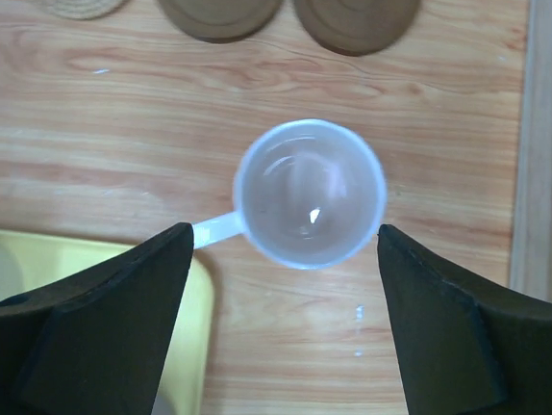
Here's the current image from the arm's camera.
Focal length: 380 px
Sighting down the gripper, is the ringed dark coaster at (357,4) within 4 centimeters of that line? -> no
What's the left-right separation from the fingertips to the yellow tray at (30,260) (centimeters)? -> For the fingers to line up with the yellow tray at (30,260), the hand should shift 20.4 centimeters to the left.
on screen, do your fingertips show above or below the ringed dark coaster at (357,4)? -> In the photo, the fingertips are below the ringed dark coaster at (357,4).
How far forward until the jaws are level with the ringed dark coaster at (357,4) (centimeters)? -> The along-axis distance from the fingertips to the ringed dark coaster at (357,4) works out to 23.3 centimeters.
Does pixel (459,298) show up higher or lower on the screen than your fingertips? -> In the image, pixel (459,298) appears lower than the fingertips.
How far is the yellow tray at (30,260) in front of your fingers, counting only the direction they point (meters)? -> The yellow tray at (30,260) lies ahead of the gripper tips, along the gripper axis, by 0.060 meters.
